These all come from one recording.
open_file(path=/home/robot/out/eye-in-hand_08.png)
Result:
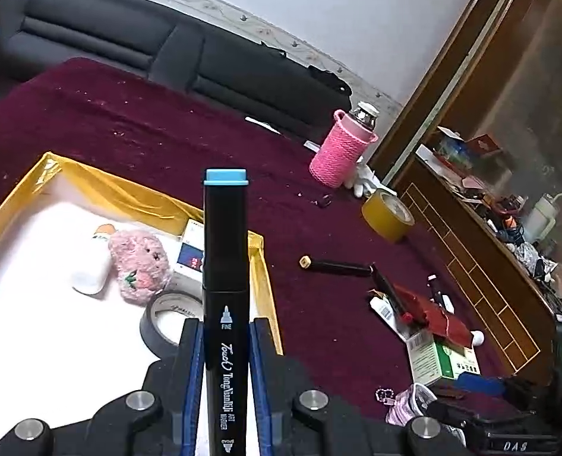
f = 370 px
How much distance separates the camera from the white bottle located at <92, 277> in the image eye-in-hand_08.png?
0.236m
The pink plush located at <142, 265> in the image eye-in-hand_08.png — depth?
0.261m
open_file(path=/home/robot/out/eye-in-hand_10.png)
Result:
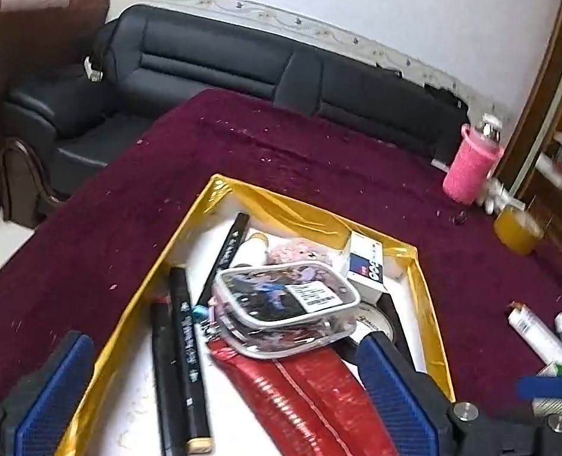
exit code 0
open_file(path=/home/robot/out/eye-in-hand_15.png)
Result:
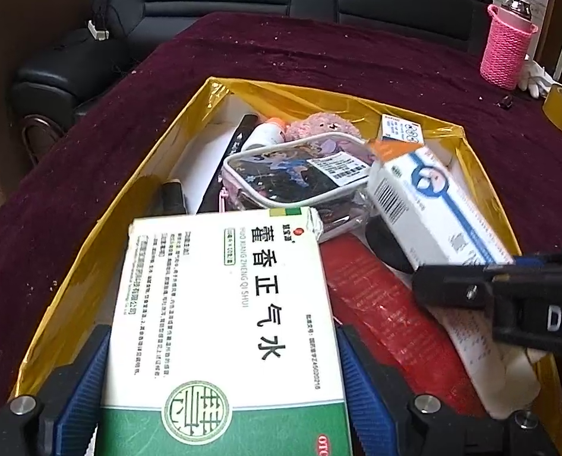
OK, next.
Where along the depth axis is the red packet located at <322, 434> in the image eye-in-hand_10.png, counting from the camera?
0.186m
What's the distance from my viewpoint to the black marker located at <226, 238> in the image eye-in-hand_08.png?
0.104m
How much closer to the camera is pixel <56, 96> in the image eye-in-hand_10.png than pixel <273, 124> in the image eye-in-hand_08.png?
0.620m
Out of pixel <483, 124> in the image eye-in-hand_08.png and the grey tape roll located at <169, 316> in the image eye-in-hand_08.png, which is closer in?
The grey tape roll located at <169, 316> in the image eye-in-hand_08.png
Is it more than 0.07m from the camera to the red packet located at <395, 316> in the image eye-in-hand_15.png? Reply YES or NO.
YES
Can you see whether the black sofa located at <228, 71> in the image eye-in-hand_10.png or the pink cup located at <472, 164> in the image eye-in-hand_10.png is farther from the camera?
The black sofa
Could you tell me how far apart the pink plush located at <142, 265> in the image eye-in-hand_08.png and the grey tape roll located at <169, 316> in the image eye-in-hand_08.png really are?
0.046m
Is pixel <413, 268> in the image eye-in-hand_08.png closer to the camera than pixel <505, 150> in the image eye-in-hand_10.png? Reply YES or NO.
YES
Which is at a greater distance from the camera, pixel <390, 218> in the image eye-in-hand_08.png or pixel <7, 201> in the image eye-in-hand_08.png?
Pixel <390, 218> in the image eye-in-hand_08.png
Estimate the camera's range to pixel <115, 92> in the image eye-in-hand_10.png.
1.373m
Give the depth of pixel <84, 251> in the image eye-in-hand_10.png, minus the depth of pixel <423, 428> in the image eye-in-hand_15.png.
0.194m
